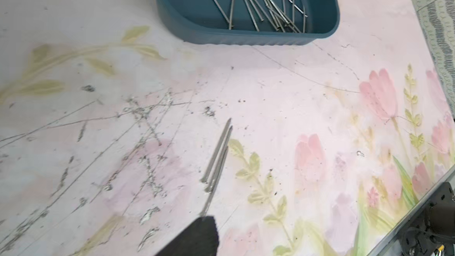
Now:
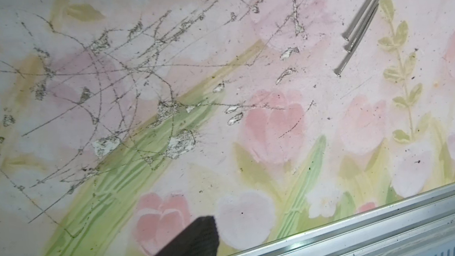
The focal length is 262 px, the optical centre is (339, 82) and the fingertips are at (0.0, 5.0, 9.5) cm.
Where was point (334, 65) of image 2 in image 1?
[198, 209]
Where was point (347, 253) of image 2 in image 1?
out of view
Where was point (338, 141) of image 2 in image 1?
out of view
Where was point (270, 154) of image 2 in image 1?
out of view
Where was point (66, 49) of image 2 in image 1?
out of view
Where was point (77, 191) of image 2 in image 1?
out of view
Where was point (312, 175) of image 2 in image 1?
out of view
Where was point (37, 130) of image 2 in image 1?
out of view
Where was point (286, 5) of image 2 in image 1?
[141, 173]
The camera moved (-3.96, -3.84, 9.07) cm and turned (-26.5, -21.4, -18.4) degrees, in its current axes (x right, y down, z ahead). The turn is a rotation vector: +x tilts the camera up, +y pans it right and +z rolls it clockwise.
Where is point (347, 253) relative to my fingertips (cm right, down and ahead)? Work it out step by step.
Match in image 1: out of view, so can't triangulate
Depth by eye ≈ 32.1 cm
Right of the camera ≈ 1.0 cm
Down from the camera ≈ 19.6 cm
Offset = (right, down, depth) - fingertips = (1.0, 19.6, 32.1) - (0.0, 5.0, 9.5) = (1.0, 14.6, 22.6) cm
Between the fingers? no
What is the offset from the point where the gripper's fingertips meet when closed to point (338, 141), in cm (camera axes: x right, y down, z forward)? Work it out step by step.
Match in image 1: out of view, so can't triangulate
Depth by eye ≈ 27.5 cm
Right of the camera ≈ -0.1 cm
Down from the camera ≈ 5.8 cm
Offset = (right, down, depth) - fingertips = (-0.1, 5.8, 27.5) - (0.0, 5.0, 9.5) = (-0.1, 0.8, 18.0) cm
Between the fingers? no
